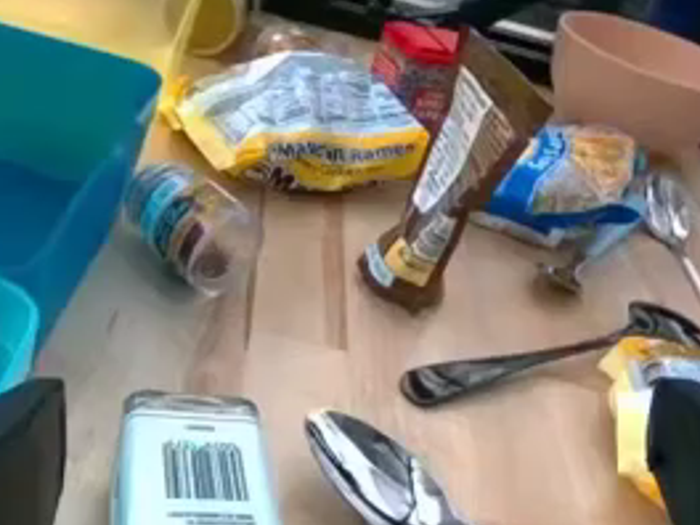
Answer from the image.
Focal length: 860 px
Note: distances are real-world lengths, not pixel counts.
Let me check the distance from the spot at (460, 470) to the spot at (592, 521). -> They're about 5.2 cm apart.
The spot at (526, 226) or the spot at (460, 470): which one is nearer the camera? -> Looks like the spot at (460, 470).
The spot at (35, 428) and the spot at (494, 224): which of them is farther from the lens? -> It would be the spot at (494, 224).
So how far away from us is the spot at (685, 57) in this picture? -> The camera is 70.6 cm from the spot at (685, 57).
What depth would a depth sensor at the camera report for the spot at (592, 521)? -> It's 32.8 cm away.
